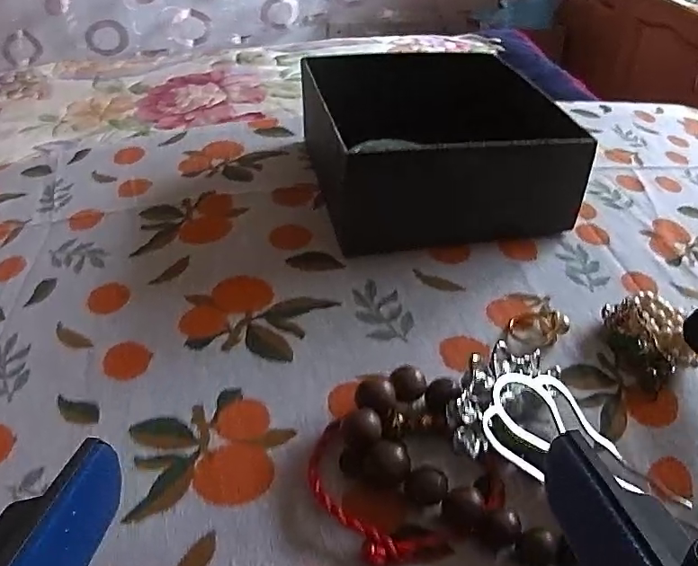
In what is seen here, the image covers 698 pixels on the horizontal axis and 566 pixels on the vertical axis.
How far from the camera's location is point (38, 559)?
0.069 meters

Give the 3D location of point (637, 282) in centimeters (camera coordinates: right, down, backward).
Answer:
(14.7, 0.0, -25.6)

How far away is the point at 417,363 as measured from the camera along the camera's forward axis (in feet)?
0.707

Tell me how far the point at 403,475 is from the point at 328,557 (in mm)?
35

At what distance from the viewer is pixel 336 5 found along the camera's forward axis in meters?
1.954

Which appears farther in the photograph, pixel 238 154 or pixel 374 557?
pixel 238 154

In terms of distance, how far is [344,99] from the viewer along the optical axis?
332 mm

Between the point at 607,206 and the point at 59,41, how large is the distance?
203.2 centimetres

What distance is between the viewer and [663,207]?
312 millimetres

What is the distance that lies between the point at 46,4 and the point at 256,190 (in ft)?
6.247

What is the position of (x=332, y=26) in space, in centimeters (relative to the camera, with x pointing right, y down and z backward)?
(-6.0, -100.3, -200.6)

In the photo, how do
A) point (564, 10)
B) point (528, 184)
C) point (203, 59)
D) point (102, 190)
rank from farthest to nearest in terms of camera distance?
point (564, 10)
point (203, 59)
point (102, 190)
point (528, 184)

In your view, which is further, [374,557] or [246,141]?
[246,141]

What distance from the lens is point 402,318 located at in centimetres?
23.4

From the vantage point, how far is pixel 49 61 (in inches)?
68.09

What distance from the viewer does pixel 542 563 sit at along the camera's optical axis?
0.148 meters

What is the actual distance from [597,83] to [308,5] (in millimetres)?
1103

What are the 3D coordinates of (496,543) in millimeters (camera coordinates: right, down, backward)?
(46, 80, -153)

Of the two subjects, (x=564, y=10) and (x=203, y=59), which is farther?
(x=564, y=10)

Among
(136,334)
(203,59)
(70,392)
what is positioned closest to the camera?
(70,392)

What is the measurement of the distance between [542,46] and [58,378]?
1986mm

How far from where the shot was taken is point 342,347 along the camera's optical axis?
221 millimetres

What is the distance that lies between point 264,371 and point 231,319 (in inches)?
1.27
